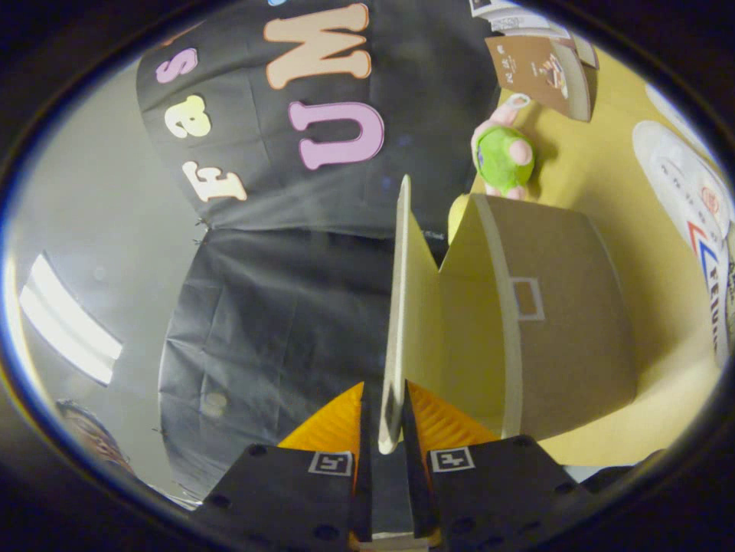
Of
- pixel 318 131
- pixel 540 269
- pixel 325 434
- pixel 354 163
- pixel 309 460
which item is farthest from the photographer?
pixel 354 163

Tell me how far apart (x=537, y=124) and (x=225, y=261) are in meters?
1.282

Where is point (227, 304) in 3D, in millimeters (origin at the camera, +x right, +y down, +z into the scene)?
(-599, 132, 944)

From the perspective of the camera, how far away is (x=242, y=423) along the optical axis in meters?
0.668

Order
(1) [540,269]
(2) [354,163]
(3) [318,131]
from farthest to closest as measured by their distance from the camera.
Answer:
(2) [354,163] > (3) [318,131] > (1) [540,269]

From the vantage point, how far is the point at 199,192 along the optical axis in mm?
1008

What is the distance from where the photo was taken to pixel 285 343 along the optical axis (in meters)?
0.838

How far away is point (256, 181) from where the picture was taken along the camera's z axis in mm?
928

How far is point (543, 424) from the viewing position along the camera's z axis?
0.109 m

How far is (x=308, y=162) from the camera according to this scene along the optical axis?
2.701 feet

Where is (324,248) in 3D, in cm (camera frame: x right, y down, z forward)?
(-18.7, -13.5, 106.8)

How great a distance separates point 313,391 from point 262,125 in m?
1.070

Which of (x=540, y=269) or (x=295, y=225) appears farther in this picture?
(x=295, y=225)

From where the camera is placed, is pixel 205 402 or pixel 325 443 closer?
pixel 325 443

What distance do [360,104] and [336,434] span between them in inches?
33.16

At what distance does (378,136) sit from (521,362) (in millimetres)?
806

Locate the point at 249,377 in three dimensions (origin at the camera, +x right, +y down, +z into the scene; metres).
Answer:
(-0.436, 0.413, 0.769)

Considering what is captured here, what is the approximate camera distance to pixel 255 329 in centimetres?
87.6

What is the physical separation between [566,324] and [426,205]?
2.776 ft

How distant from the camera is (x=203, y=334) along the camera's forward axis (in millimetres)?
872

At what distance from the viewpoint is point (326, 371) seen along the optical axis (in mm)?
776

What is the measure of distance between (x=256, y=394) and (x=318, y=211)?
87.1cm
